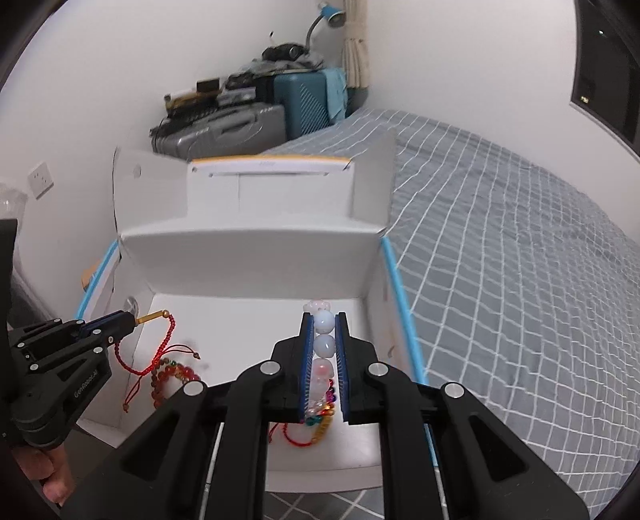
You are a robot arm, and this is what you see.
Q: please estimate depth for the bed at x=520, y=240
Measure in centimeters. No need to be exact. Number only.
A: 49
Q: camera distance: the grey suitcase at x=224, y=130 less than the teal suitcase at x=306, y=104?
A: Yes
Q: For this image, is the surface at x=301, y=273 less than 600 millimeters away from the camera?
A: Yes
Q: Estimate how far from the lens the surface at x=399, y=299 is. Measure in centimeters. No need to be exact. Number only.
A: 20
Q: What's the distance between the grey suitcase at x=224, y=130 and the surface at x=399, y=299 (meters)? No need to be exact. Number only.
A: 0.71
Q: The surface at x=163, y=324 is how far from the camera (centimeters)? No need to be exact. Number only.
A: 29
